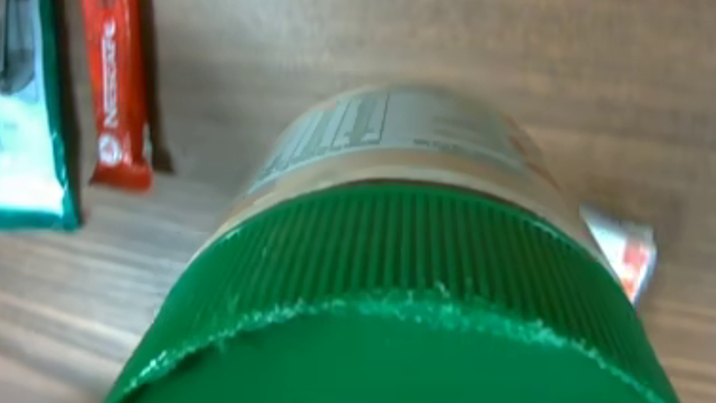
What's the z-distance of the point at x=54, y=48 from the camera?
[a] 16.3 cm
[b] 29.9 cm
[b]
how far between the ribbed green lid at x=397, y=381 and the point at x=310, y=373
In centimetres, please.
0.8 cm
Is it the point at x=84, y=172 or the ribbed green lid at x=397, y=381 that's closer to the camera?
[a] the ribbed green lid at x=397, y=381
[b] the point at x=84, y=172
[a]
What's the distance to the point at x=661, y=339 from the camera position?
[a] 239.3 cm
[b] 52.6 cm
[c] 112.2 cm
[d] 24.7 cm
[d]
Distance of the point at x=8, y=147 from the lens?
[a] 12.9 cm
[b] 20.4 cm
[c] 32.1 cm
[c]
